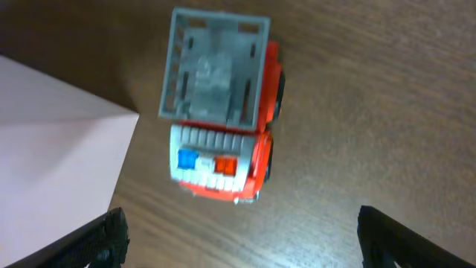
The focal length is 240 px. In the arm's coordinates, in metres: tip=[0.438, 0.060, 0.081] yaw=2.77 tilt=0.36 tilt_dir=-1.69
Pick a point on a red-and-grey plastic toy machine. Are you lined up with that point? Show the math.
Red-and-grey plastic toy machine: at (224, 88)
Spot straight below the gripper: (243, 187)
Offset right in the image ≈ -0.004 m
Offset up in the image ≈ 0.052 m
Image right, in the arm's axes = (cos(yaw), sin(yaw)) = (cos(2.77), sin(2.77)) = (-0.932, 0.363)
Image up, in the arm's axes = (-sin(yaw), cos(yaw)) = (-0.363, -0.932)
Move = offset right * image right + offset up * image up = -0.004 * (-0.932, 0.363) + 0.052 * (-0.363, -0.932) = (-0.015, -0.050) m
New position = tip + move = (0.438, 0.060) + (-0.015, -0.050) = (0.423, 0.010) m
Distance to move = sqrt((-0.015)^2 + (-0.050)^2) = 0.052 m
Lined up (within 0.02 m)? 0.052 >= 0.02, so no
